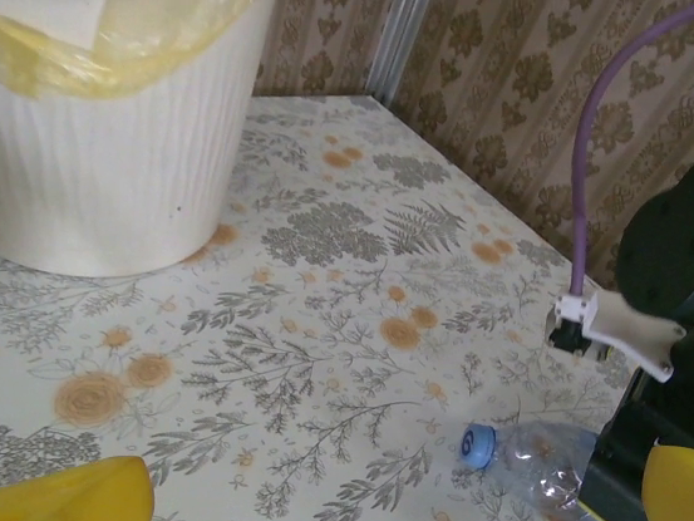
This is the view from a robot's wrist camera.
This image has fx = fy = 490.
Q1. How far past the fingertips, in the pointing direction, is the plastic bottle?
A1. About 24.9 centimetres.

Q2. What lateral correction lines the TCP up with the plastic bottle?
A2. My estimate is 13.0 centimetres right.

